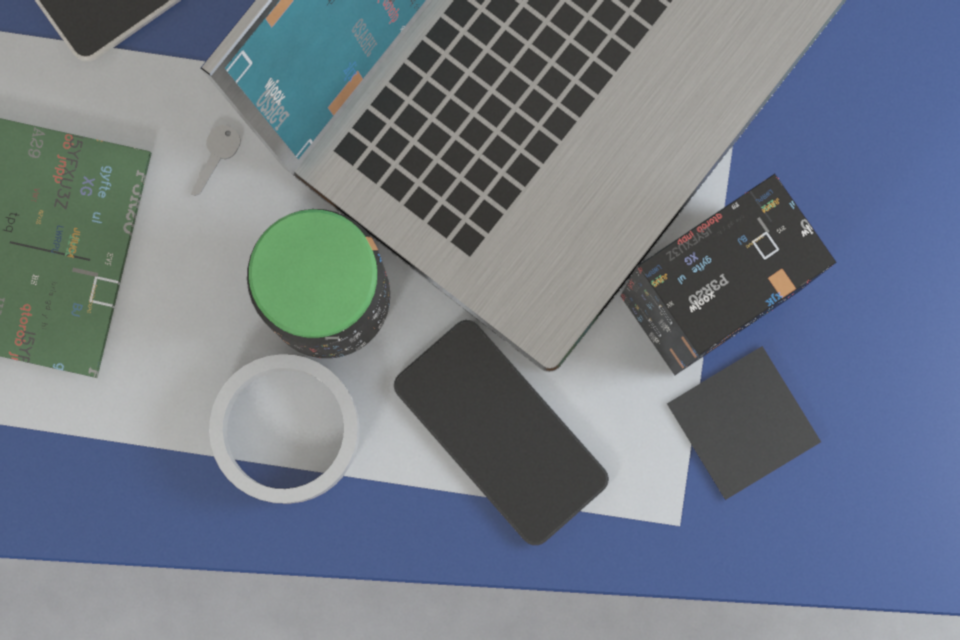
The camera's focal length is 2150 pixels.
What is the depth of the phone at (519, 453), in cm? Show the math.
Actual size ≈ 14.0 cm
Endpoints: (428, 349), (574, 515)
Size in the image = √((574 - 428)² + (515 - 349)²) = 221 px
Distance from the camera = focal length · actual size / size in the image = 2150 · 14.0 / 221 = 136.2 cm
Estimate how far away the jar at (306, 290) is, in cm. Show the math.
Actual size ≈ 8.1 cm
Endpoints: (258, 314), (379, 254)
Size in the image = √((379 - 258)² + (314 - 254)²) = 135 px
Distance from the camera = focal length · actual size / size in the image = 2150 · 8.1 / 135 = 129.0 cm
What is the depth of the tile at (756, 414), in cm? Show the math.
Actual size ≈ 7.1 cm
Endpoints: (696, 451), (791, 393)
Size in the image = √((791 - 696)² + (451 - 393)²) = 111 px
Distance from the camera = focal length · actual size / size in the image = 2150 · 7.1 / 111 = 137.5 cm
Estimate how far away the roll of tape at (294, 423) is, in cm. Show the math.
Actual size ≈ 9.3 cm
Endpoints: (217, 462), (350, 396)
Size in the image = √((350 - 217)² + (462 - 396)²) = 148 px
Distance from the camera = focal length · actual size / size in the image = 2150 · 9.3 / 148 = 135.1 cm
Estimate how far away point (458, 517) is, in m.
1.362
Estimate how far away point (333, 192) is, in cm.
137.0
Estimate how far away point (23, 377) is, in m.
1.370
